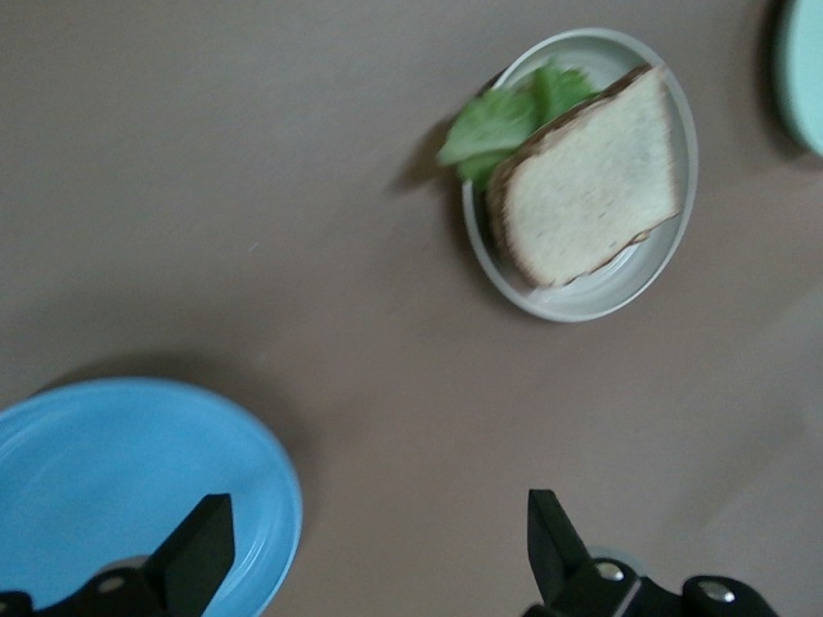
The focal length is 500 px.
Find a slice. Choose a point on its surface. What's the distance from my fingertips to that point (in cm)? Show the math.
Where the fingertips would meet: at (384, 502), depth ≈ 16.4 cm
Slice: at (584, 192), depth ≈ 32.1 cm
Forward = object depth - fingertip depth = 32.1 - 16.4 = 15.7 cm
Right of the fingertips ≈ 11.9 cm
Down from the fingertips ≈ -14.1 cm
Total distance = √(forward² + right² + down²) = √(15.7² + 11.9² + (-14.1)²) = 24.2 cm
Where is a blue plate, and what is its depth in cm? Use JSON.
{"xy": [799, 45], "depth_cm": 41.2}
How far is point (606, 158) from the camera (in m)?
0.317
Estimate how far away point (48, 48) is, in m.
0.249
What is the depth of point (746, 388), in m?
0.499
